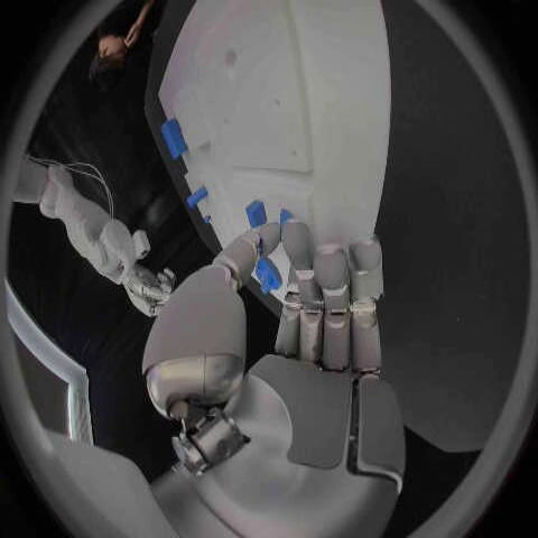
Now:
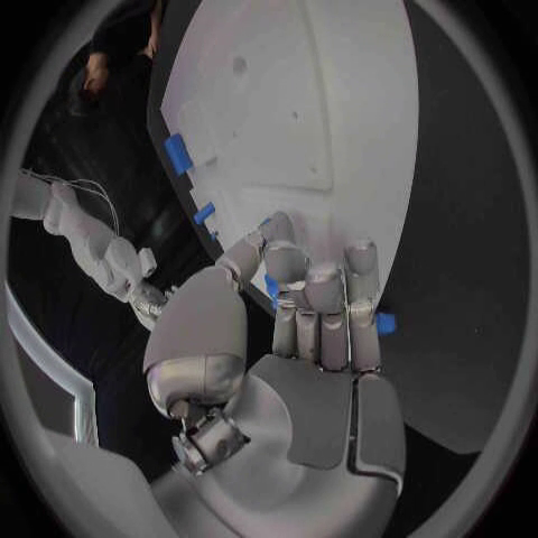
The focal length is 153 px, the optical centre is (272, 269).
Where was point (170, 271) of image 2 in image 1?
[164, 255]
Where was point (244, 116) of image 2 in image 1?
[235, 104]
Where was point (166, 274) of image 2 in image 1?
[159, 257]
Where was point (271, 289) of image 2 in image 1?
[260, 273]
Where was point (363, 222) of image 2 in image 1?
[341, 203]
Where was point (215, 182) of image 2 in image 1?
[209, 166]
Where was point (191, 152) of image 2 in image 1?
[186, 137]
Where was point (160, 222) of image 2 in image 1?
[155, 208]
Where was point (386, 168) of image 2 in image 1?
[360, 152]
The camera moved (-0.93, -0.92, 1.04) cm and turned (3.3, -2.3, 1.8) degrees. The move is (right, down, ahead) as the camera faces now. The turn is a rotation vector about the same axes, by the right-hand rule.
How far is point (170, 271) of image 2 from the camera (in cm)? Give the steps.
Match in image 1: (164, 255)
Lens distortion: too large to triangulate
Depth ≈ 123.0 cm
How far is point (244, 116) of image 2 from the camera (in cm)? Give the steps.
Match in image 1: (235, 104)
Lens distortion: too large to triangulate
Depth ≈ 10.3 cm
